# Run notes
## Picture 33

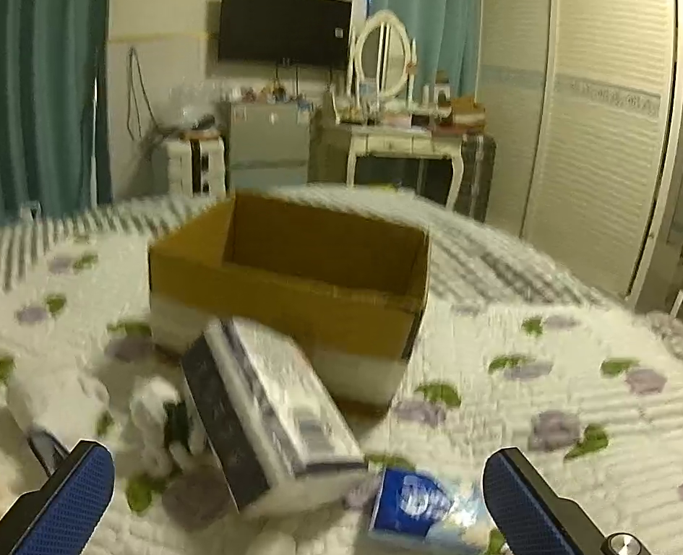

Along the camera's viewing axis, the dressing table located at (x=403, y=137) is 222.1 cm out.
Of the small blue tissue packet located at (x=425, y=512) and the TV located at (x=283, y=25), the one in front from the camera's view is the small blue tissue packet.
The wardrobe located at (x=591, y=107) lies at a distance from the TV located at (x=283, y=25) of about 166.5 cm.
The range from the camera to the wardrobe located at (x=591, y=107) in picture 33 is 200.8 cm.
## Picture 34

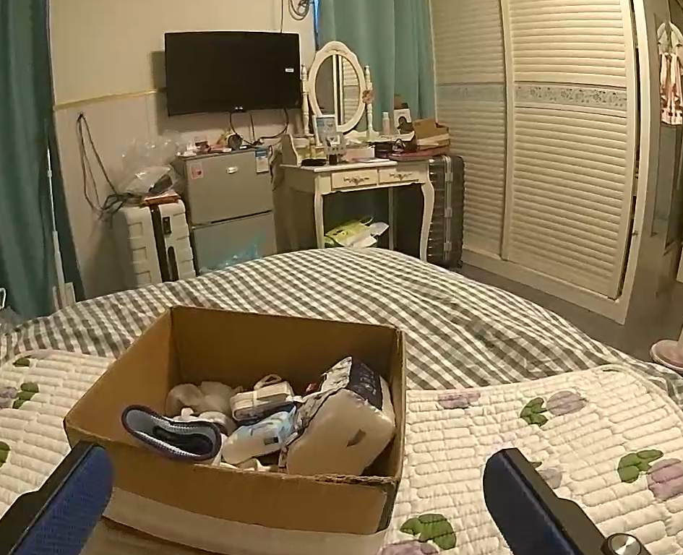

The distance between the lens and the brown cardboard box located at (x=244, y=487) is 22.3 cm.
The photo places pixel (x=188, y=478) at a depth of 22.4 cm.
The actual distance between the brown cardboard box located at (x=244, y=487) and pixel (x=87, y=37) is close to 221.3 cm.
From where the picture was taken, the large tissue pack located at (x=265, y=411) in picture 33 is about 22.6 cm away.
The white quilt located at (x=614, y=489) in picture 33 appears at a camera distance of 23.8 cm.
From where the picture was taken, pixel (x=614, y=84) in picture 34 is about 170.3 cm away.
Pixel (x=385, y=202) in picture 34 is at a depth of 265.3 cm.
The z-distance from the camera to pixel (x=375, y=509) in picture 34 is 22.6 cm.
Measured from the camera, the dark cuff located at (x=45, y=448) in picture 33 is 21.7 cm away.
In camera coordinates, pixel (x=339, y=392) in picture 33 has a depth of 34.2 cm.
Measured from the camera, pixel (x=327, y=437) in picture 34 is 27.0 cm away.
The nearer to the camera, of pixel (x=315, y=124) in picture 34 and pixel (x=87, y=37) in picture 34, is pixel (x=87, y=37) in picture 34.
